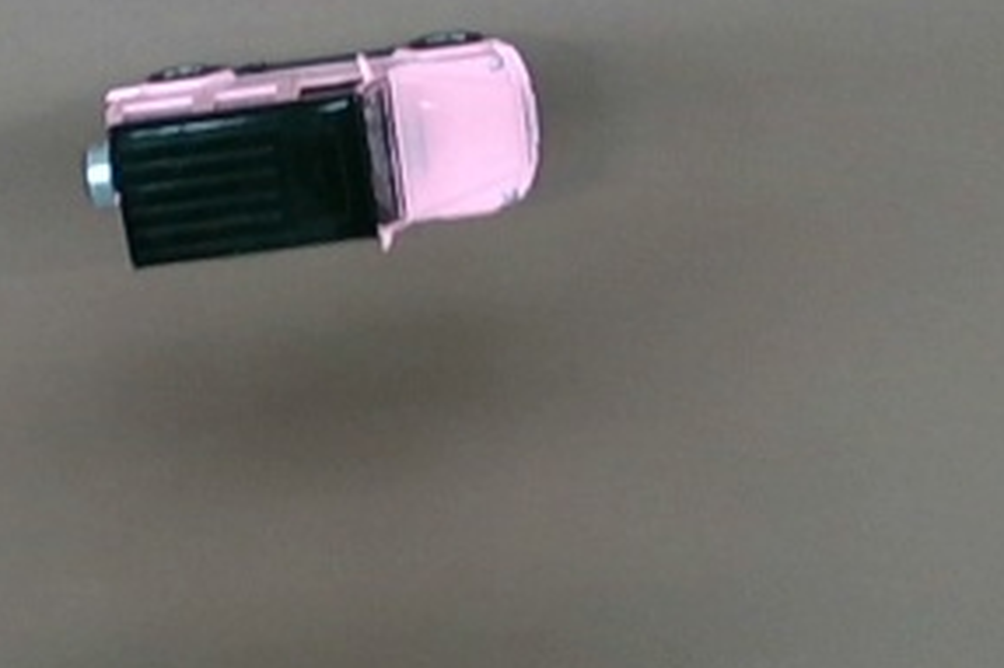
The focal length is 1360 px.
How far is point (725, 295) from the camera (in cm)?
43.8
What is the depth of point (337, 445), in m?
0.449
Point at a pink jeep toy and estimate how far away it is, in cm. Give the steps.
Position in the image: (257, 159)
Opposite edges: (89, 182), (536, 123)
Size in pixels = √((536 − 89)² + (182 − 123)²) = 451 px
True size ≈ 13.0 cm
Depth = focal length × true size ÷ size in pixels = 1360 × 13.0 ÷ 451 = 39.2 cm
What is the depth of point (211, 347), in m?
0.440
